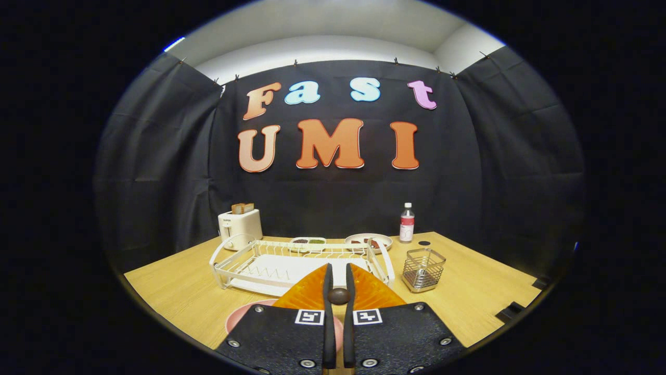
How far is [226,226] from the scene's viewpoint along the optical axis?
0.52 metres

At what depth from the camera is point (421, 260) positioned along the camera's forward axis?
0.38 m

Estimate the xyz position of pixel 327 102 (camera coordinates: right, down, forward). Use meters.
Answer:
(-0.064, -0.615, 0.862)

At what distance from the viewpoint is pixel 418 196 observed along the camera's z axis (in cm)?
85.8

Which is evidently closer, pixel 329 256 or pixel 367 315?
pixel 367 315

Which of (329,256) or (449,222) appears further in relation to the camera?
(449,222)

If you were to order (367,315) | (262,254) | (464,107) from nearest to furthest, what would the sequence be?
(367,315), (262,254), (464,107)

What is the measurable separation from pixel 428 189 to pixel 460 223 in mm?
321

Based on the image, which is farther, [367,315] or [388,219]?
[388,219]

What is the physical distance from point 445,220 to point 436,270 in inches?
26.67

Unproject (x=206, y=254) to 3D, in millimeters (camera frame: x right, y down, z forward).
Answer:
(-506, 264, 469)

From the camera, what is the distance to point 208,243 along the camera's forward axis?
0.60 m

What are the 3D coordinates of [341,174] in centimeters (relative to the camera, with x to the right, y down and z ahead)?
(1.9, -11.8, 87.6)

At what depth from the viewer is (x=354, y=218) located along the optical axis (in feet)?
2.89

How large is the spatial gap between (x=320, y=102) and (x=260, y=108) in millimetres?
395

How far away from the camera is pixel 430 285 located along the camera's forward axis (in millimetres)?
294

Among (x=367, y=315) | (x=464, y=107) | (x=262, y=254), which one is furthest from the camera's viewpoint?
(x=464, y=107)

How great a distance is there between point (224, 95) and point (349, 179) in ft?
4.15

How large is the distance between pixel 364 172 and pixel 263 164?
22.51 inches

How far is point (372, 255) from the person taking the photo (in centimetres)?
43.3

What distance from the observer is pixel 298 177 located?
0.89 m

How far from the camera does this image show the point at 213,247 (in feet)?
1.84

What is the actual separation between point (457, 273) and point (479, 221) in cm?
71.3
